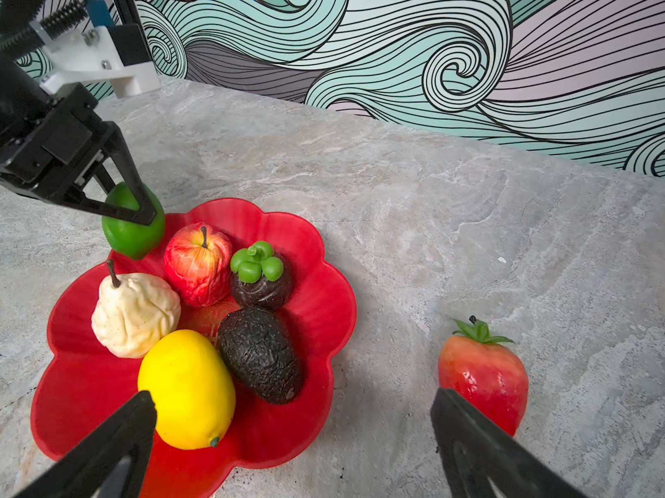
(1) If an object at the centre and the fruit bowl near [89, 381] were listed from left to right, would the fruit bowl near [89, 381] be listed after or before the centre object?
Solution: before
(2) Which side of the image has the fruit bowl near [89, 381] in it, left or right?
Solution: left
